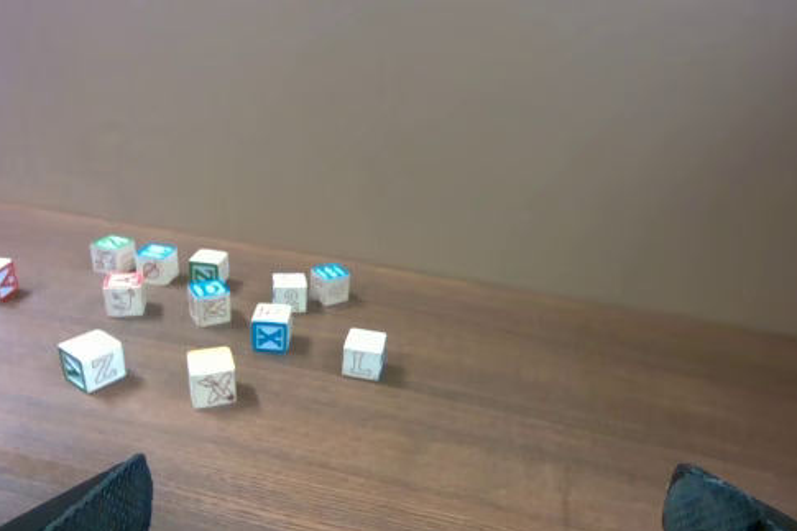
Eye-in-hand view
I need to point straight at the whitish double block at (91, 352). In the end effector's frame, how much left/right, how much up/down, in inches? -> 8.8 inches left, 4.7 inches down
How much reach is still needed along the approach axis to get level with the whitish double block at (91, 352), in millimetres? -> 247 millimetres
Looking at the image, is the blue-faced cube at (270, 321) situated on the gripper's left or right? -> left
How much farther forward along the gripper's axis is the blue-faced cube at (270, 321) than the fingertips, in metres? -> 0.319 metres
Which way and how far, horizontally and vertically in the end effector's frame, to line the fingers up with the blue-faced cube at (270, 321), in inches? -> 4.6 inches left, 5.2 inches down
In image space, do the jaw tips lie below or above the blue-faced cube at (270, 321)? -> below
